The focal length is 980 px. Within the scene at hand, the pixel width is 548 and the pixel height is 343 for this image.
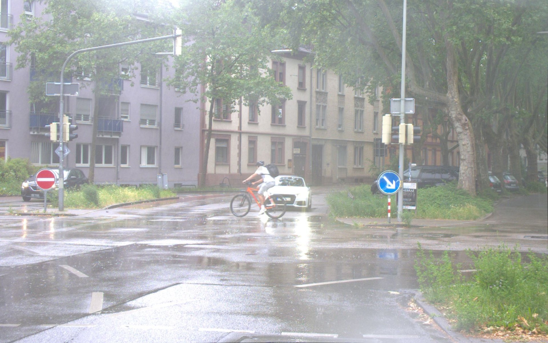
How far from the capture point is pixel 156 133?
67319mm

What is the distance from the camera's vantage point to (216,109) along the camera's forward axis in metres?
73.0

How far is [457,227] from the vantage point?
26.7 meters

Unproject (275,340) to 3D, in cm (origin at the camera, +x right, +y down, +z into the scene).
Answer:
(3, 147, 843)

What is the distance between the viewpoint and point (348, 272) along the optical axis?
88.9 ft

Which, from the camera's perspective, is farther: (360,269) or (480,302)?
(360,269)

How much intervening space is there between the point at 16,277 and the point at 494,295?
21468 mm

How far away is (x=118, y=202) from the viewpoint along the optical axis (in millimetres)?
35943

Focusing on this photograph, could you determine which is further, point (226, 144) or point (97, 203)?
point (226, 144)

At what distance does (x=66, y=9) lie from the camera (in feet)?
170

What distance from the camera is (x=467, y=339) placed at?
867cm

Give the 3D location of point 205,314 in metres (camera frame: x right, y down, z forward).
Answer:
(-0.67, 1.45, 9.77)

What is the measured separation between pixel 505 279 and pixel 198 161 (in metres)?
61.5

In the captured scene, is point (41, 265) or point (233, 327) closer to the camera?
point (233, 327)

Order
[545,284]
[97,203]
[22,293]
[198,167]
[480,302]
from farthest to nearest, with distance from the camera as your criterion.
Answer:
[198,167] → [97,203] → [22,293] → [545,284] → [480,302]

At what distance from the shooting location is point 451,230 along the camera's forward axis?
26817mm

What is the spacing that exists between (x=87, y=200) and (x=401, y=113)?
12.1 meters

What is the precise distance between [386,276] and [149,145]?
4161 cm

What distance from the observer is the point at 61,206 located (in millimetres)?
34207

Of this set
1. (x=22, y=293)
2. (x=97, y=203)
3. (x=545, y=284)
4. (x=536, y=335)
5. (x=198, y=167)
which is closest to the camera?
(x=536, y=335)

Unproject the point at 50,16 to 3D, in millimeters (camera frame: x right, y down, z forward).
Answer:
(-13264, -8998, 58444)

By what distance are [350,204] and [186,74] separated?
3422cm

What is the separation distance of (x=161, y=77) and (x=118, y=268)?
89.2 ft
